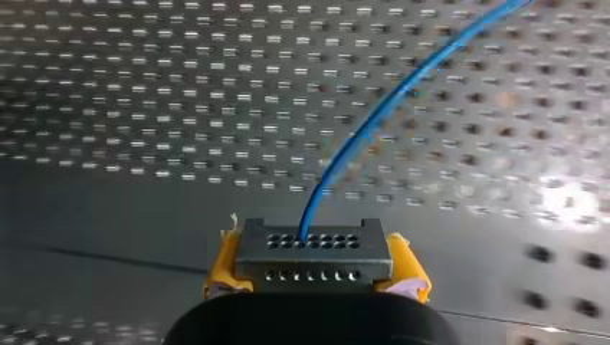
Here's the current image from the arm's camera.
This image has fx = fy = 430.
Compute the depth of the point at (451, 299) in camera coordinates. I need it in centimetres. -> 28.6 cm
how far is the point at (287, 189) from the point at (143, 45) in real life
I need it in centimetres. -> 14.7 cm
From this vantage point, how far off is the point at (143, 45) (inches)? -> 12.3 in
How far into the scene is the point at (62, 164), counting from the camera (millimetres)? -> 333 mm
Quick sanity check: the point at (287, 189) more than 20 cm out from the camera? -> yes
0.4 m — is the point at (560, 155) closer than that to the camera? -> yes
